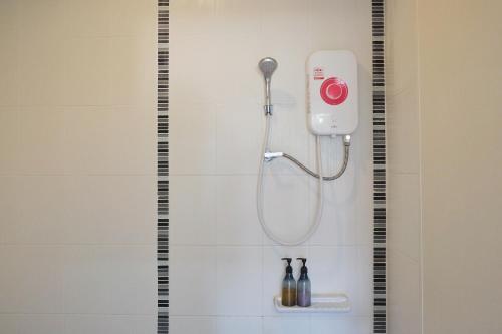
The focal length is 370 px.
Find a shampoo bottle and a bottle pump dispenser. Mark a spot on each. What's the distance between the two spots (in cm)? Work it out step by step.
Shampoo bottle: at (304, 286), depth ≈ 157.5 cm
Bottle pump dispenser: at (288, 286), depth ≈ 158.6 cm
Difference across the image ≈ 6.8 cm
Depth difference = 158.6 - 157.5 = 1.1 cm
Straight-line distance = sqrt(difference across the image^2 + depth difference^2) = sqrt(6.8^2 + 1.1^2) = 6.9 cm
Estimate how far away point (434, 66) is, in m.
1.281
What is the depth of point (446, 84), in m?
1.218
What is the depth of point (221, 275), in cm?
166.3
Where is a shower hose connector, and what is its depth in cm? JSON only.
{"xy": [307, 170], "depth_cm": 163.2}
